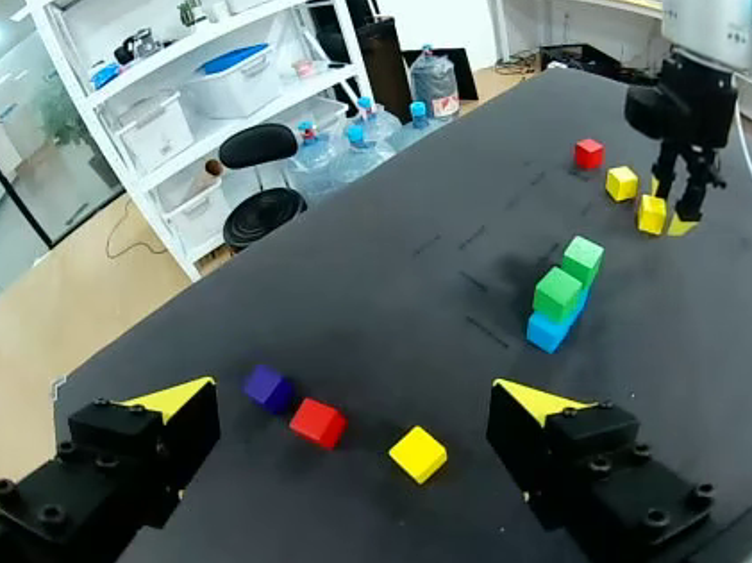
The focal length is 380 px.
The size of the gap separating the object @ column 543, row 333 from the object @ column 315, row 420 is 16.6 centimetres.
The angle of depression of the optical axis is 48°.
